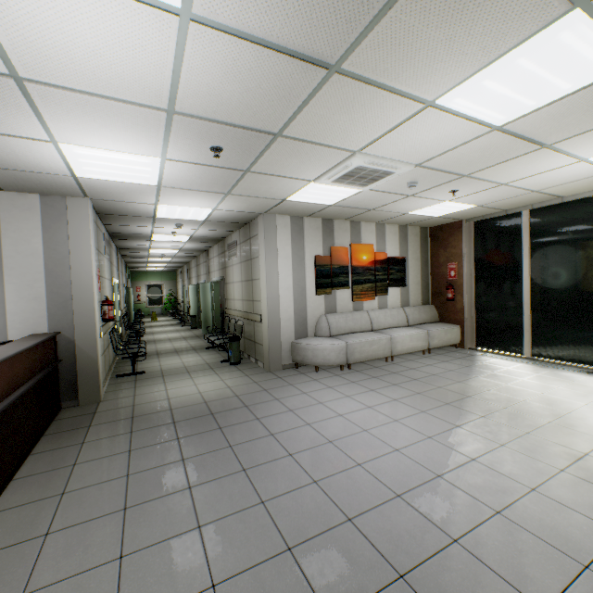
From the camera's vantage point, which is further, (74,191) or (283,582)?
(74,191)

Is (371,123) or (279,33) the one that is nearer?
(279,33)

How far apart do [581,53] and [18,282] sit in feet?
21.8

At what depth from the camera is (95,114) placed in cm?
254

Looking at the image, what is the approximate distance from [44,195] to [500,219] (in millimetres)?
8922

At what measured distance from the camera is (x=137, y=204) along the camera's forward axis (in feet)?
16.9

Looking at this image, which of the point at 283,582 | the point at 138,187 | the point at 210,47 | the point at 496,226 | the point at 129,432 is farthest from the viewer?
the point at 496,226

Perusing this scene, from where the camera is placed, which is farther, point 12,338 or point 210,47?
point 12,338

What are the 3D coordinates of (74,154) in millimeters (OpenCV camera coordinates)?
(-2422, -1552, 3236)

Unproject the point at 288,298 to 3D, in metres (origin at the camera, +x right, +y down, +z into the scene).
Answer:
(-0.17, 0.05, 6.41)

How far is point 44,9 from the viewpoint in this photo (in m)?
1.59

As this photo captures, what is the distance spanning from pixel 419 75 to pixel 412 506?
3293mm

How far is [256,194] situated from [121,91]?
2667 mm

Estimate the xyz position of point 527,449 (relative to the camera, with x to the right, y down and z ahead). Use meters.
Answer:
(2.36, 1.57, 3.03)

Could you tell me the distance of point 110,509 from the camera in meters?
2.42

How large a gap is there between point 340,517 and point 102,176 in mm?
4624

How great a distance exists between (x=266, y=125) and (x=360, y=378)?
4.43 meters

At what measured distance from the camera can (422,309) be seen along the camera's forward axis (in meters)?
8.09

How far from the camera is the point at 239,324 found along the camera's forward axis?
767 cm

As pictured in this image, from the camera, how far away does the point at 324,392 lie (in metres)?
4.89

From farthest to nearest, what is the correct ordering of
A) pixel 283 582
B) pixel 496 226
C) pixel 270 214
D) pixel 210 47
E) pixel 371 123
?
pixel 496 226 → pixel 270 214 → pixel 371 123 → pixel 210 47 → pixel 283 582

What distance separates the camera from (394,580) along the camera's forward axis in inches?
68.9

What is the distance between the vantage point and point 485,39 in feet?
6.24
